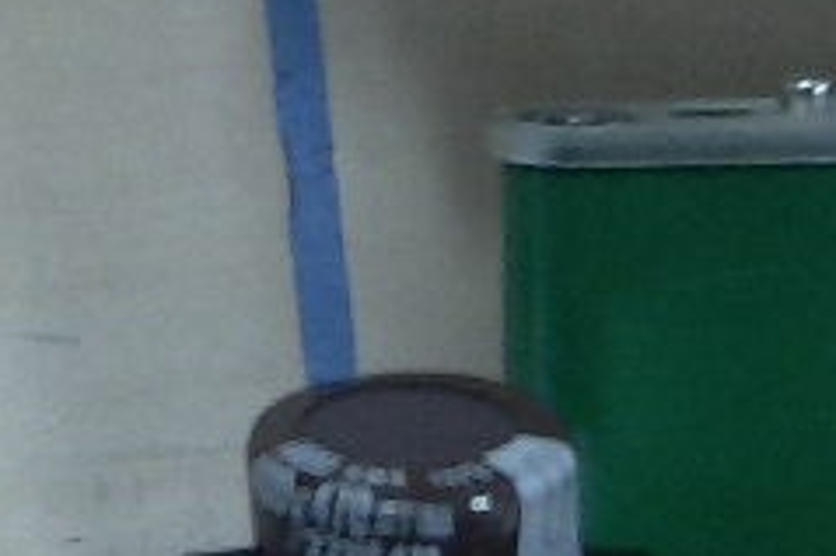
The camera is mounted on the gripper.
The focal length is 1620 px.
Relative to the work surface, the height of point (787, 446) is 7 centimeters.
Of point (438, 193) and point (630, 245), point (438, 193) is lower.
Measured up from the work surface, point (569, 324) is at 7 centimeters.
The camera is 30 centimeters above the work surface.
